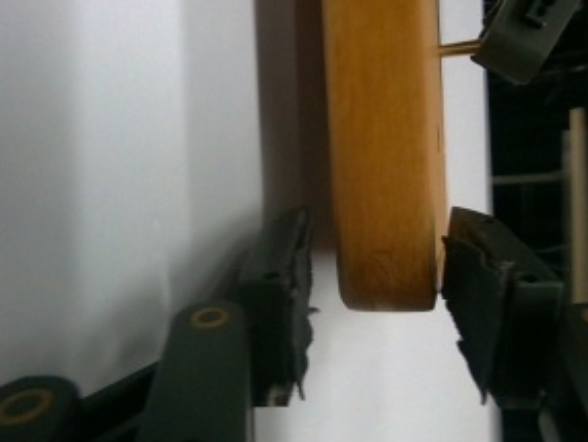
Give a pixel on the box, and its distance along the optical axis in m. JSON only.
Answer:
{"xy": [382, 133], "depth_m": 0.089}

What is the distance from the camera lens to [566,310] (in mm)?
64

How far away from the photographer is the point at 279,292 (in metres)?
0.068

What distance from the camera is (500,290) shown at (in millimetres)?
68

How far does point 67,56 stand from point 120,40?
11mm

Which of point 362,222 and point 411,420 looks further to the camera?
point 411,420

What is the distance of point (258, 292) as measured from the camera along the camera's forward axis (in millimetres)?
69

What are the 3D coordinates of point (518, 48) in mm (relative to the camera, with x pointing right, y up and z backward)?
(82, 63, -157)

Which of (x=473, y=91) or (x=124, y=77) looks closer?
(x=124, y=77)

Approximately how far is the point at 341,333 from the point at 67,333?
8.8 centimetres

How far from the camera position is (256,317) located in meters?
0.070

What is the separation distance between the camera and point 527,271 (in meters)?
0.067

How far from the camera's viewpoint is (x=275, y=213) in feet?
0.343

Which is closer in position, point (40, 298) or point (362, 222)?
point (40, 298)

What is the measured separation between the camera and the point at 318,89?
131 mm

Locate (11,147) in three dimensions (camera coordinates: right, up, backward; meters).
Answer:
(-0.040, 0.010, -0.067)

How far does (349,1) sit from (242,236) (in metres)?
0.053

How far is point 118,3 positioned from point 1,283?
0.051 meters
